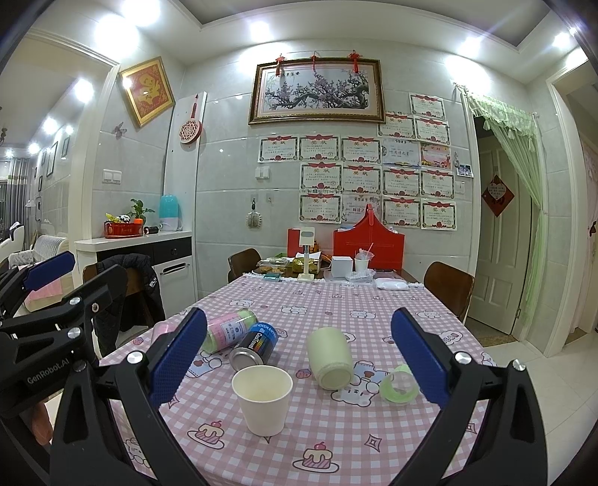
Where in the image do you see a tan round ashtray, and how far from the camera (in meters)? I can't spot any tan round ashtray.
